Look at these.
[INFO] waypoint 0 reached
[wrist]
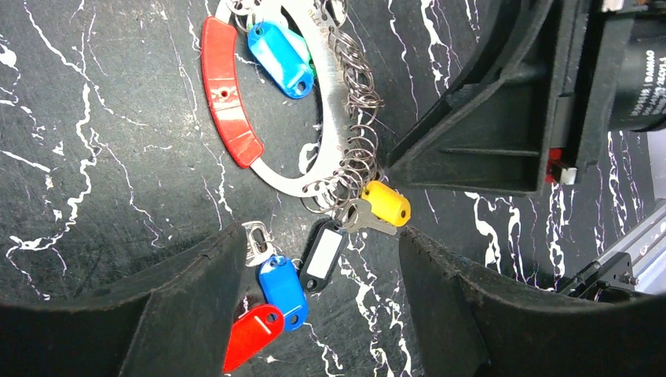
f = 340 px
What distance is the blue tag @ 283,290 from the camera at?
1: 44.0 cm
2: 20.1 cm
2
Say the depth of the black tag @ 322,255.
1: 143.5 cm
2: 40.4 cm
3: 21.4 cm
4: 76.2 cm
3
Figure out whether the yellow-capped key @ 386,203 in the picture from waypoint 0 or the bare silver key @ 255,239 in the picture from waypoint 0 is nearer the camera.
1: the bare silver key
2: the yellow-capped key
1
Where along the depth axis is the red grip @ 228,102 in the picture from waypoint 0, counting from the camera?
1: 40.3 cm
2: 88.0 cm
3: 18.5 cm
3
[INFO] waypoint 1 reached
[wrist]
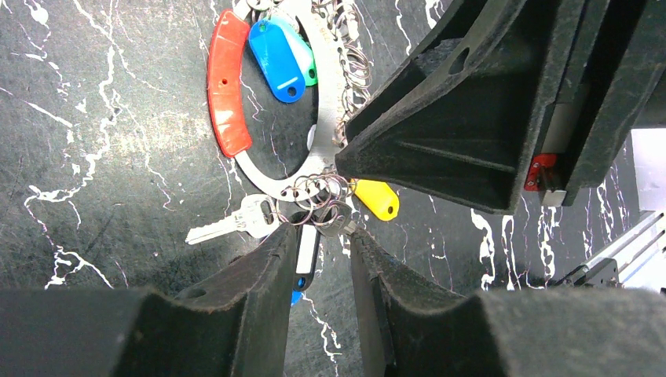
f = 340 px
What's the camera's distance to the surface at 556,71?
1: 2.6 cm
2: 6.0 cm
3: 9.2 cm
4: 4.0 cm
3
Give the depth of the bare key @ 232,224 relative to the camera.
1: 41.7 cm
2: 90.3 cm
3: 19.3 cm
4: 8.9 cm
3
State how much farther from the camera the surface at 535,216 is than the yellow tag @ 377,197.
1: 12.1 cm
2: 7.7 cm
1
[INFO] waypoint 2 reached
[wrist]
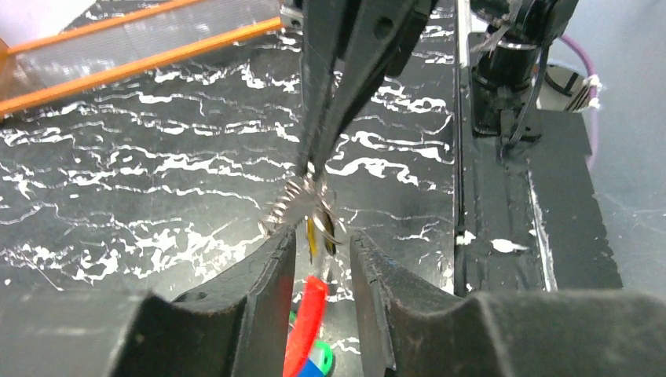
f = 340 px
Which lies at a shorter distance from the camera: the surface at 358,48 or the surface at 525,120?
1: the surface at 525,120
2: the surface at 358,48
2
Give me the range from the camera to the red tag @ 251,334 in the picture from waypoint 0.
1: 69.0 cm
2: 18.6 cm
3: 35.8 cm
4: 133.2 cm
2
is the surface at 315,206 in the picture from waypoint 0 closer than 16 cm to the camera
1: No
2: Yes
1
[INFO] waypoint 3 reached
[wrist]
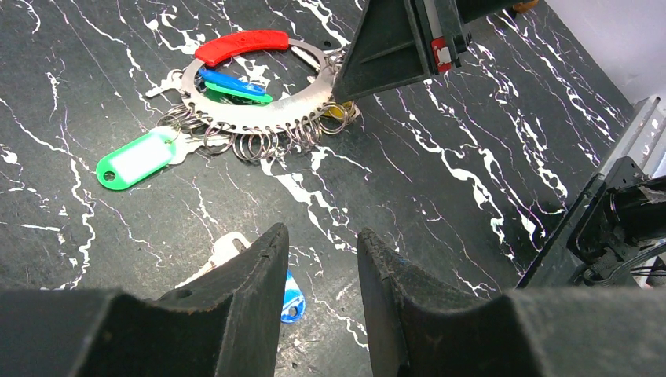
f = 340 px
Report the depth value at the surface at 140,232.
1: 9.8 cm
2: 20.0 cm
2
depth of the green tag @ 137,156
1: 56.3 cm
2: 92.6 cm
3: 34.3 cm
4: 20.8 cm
4
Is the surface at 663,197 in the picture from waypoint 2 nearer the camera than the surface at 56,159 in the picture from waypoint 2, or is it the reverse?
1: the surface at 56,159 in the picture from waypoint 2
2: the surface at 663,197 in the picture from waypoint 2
2
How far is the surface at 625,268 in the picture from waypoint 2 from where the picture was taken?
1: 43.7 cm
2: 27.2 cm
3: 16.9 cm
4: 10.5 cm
2
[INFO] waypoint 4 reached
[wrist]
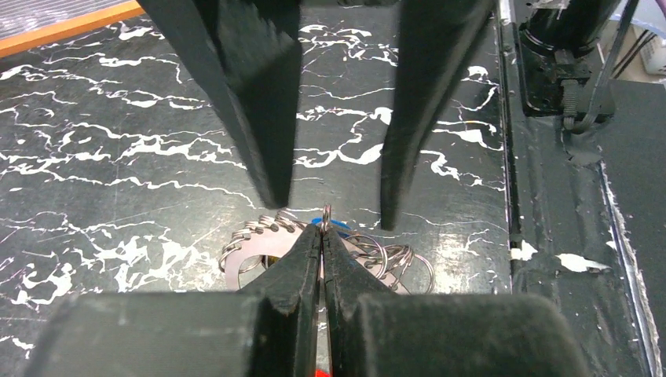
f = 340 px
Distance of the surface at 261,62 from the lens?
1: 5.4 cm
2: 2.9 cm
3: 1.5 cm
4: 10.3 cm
4
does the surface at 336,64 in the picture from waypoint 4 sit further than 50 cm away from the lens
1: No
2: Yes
1
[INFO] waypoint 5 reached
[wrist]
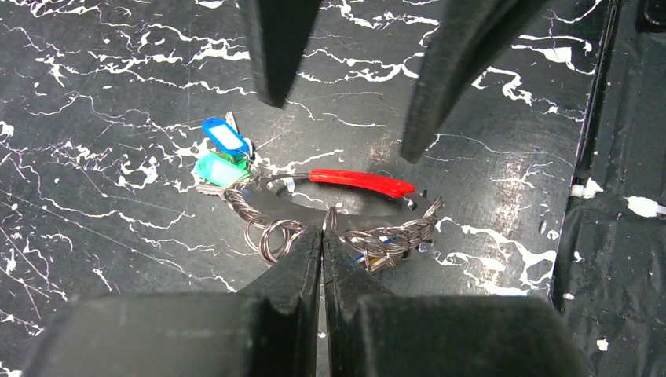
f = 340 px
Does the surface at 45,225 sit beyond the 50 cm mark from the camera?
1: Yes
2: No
2
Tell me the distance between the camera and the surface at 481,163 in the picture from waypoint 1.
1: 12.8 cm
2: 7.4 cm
1
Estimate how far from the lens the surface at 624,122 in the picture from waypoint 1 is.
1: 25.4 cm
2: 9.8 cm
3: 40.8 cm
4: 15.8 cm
2
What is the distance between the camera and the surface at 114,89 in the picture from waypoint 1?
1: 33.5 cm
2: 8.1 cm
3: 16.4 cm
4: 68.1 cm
3
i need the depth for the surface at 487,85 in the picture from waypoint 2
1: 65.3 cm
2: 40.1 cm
2
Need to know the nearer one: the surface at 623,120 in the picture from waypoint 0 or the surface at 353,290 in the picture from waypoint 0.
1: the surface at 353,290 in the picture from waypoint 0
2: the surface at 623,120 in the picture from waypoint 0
2
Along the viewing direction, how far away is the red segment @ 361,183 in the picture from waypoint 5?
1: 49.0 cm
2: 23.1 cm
2
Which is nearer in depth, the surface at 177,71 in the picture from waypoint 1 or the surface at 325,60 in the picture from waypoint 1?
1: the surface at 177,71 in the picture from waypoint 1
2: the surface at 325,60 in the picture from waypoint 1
1
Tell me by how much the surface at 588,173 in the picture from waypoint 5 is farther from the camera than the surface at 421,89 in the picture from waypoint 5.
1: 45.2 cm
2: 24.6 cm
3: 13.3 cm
3
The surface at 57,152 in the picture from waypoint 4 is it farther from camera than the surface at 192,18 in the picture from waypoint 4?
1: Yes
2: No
1
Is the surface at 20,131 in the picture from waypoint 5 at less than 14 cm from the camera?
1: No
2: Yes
1
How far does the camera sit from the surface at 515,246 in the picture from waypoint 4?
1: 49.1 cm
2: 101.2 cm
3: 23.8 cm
3
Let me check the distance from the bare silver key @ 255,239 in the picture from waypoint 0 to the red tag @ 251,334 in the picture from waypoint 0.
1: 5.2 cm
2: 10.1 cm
1
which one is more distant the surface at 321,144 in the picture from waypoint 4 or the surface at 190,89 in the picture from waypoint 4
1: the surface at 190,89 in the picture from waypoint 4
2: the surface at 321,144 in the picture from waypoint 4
1
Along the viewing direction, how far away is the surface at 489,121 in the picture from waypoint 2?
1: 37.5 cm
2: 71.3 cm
1
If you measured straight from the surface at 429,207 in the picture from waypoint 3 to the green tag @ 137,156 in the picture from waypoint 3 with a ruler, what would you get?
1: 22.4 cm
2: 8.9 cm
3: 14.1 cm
1
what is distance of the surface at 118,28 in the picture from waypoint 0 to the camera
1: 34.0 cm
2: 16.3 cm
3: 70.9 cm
2
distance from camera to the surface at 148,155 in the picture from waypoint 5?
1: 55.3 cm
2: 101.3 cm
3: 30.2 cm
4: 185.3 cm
3
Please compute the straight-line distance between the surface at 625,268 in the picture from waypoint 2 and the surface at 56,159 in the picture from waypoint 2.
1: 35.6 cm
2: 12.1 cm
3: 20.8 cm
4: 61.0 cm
4
